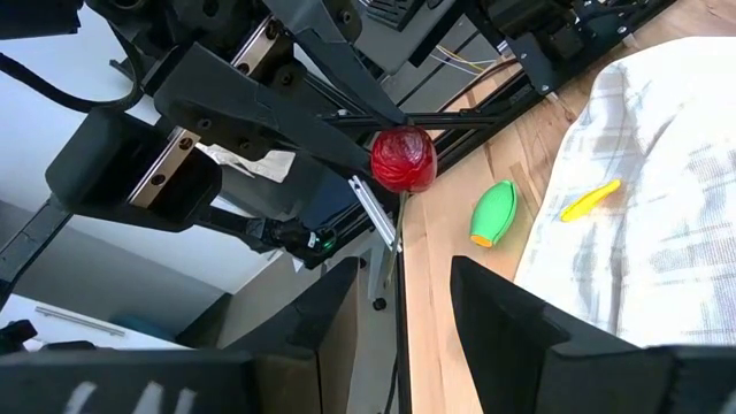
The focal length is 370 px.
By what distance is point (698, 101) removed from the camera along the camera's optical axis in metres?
0.34

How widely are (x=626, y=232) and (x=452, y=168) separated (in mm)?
326

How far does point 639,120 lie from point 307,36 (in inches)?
14.46

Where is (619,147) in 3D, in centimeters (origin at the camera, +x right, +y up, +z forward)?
(26.2, 6.4, 39.6)

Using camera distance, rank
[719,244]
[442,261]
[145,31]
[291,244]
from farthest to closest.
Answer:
1. [291,244]
2. [442,261]
3. [719,244]
4. [145,31]

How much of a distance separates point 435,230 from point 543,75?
27.2cm

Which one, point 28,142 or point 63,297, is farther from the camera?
point 63,297

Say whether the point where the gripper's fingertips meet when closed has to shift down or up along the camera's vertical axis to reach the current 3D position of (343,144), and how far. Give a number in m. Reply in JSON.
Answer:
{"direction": "up", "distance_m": 0.041}

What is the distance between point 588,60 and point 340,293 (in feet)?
1.79

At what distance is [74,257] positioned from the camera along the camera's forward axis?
3.32 meters

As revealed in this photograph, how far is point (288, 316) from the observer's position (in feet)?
0.23

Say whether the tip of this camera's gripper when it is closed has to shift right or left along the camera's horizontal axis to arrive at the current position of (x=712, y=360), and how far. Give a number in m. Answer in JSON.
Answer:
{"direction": "right", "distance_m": 0.021}

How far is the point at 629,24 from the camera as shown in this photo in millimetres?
464

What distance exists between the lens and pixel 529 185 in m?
0.49

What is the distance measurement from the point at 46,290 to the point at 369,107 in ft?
14.83

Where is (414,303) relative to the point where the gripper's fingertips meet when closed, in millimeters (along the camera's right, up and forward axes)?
(48, -120, 433)

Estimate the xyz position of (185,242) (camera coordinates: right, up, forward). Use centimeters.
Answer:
(-173.8, -32.0, 342.5)

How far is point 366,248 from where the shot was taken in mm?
2315

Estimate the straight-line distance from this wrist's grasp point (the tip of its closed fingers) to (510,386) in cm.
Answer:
4.5

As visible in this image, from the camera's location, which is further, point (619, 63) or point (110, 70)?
point (110, 70)

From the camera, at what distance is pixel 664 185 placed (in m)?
0.33

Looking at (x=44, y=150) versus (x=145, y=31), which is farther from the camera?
(x=44, y=150)

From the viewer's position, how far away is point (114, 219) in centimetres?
15.6

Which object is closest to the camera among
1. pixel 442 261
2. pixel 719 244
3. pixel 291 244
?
pixel 719 244

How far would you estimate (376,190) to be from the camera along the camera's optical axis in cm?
67.9

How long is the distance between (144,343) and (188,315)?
49.6 centimetres

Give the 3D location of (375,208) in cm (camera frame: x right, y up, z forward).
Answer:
(0.2, -0.2, 65.4)
